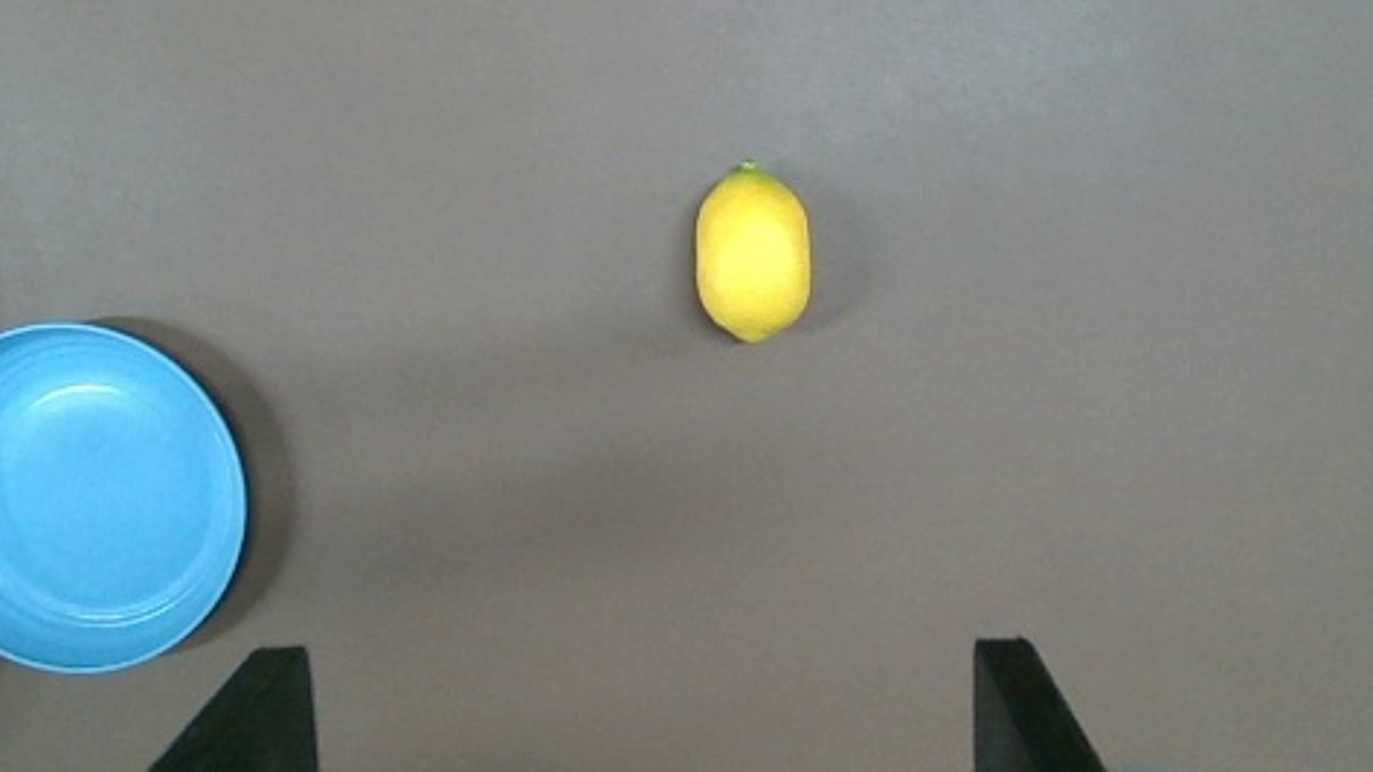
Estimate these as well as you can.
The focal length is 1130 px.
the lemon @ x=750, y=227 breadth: 2 inches
